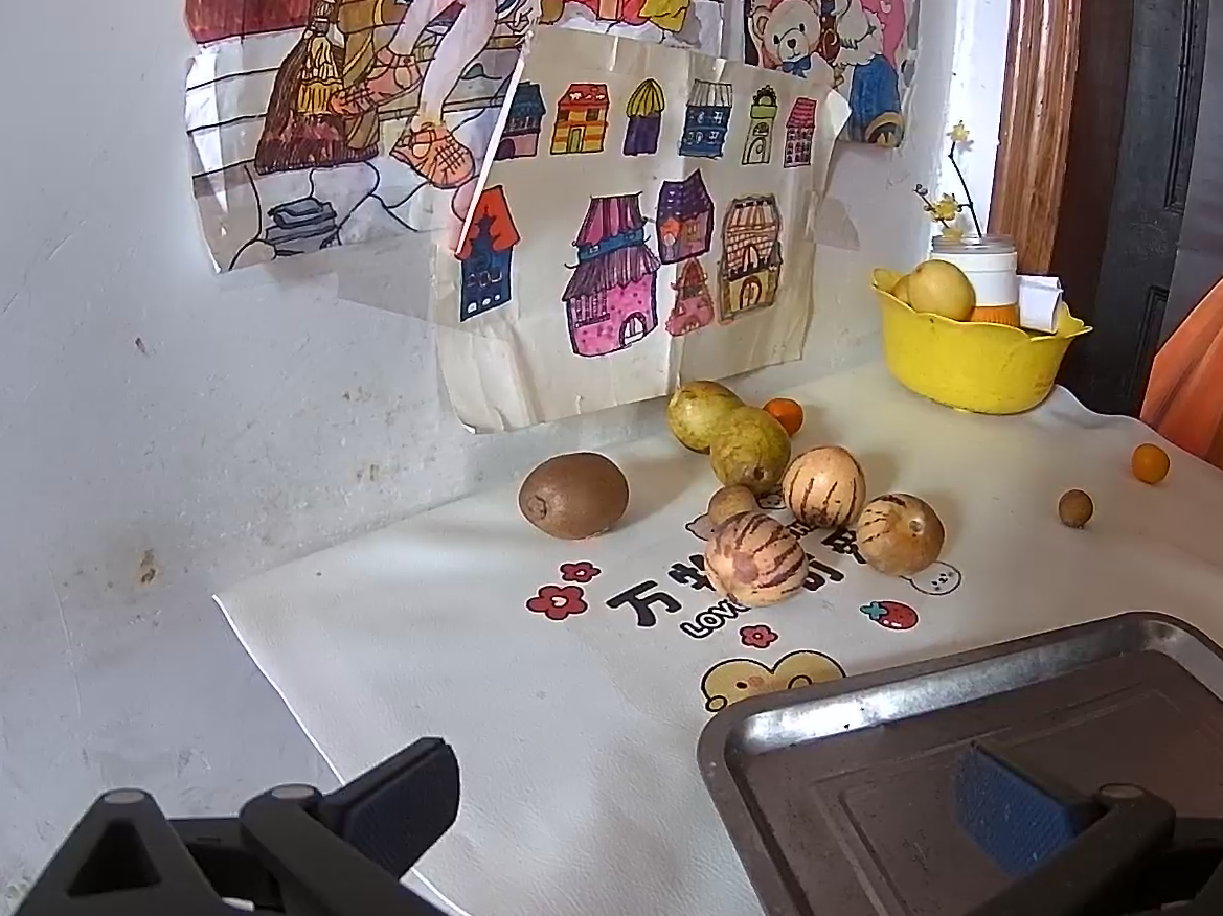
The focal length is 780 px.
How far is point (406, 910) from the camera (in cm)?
7.0
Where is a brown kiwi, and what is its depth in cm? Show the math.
Pixel: (573, 496)
Edges: (520, 510), (626, 483)
Span in pixels = sqrt((626 - 520)^2 + (510 - 483)^2) = 109 px
Actual span: about 6.4 cm
Distance = focal length * actual span / span in pixels = 780 * 6.4 / 109 = 45.8 cm
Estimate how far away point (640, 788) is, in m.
0.299
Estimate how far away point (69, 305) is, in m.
0.258
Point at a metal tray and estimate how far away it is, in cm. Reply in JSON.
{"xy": [830, 783], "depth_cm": 30.8}
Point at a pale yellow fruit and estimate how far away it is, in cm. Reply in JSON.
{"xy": [940, 288], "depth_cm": 59.7}
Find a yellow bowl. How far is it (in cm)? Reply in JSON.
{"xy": [980, 368], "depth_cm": 62.9}
